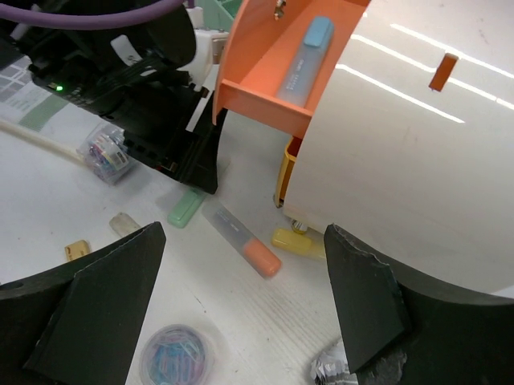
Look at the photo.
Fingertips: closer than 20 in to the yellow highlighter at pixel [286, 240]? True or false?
True

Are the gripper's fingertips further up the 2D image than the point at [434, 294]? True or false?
True

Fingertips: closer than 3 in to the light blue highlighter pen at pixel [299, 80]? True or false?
False

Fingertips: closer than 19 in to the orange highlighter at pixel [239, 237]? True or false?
True

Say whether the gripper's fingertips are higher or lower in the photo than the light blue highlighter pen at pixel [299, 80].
Lower

